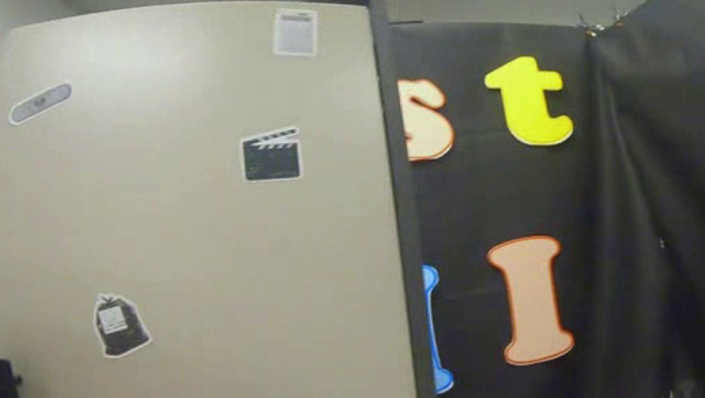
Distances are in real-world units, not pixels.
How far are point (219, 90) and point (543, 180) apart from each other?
767 mm

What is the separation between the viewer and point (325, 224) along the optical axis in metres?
0.333

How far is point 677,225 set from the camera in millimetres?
695

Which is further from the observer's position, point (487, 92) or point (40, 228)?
point (487, 92)

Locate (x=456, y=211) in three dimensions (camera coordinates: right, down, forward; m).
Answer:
(0.212, 0.027, 0.872)

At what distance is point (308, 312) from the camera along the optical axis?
1.035ft

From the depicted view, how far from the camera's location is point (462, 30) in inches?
40.17

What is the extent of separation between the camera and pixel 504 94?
0.962 metres

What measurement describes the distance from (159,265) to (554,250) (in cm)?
80.1

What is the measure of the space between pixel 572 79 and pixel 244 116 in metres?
0.925

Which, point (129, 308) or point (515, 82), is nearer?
point (129, 308)

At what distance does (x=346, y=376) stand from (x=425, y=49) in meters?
0.895

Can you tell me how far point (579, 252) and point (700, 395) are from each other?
1.481ft

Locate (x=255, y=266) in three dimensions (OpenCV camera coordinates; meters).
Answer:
(-0.074, 0.056, 0.318)

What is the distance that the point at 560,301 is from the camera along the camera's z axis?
0.829 meters

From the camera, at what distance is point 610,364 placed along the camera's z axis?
754 mm

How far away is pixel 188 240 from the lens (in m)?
0.316

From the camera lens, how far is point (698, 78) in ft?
2.076

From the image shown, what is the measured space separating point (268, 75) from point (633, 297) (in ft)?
2.772

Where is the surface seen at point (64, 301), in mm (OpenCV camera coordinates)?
(-235, 83, 289)

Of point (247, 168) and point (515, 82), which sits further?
point (515, 82)
